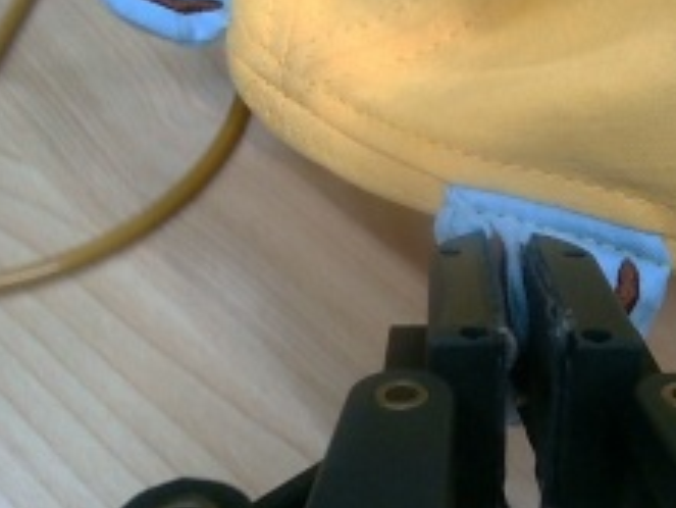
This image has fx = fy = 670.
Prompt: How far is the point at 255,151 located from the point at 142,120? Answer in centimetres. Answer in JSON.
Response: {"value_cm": 3.6}

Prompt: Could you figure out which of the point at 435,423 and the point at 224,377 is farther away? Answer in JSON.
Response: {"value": "point at 224,377"}

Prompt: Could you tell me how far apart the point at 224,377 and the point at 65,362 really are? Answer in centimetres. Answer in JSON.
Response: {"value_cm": 3.9}

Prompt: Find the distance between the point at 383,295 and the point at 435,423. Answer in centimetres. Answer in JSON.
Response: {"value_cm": 11.9}

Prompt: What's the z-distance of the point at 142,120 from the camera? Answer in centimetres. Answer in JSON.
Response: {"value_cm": 21.7}

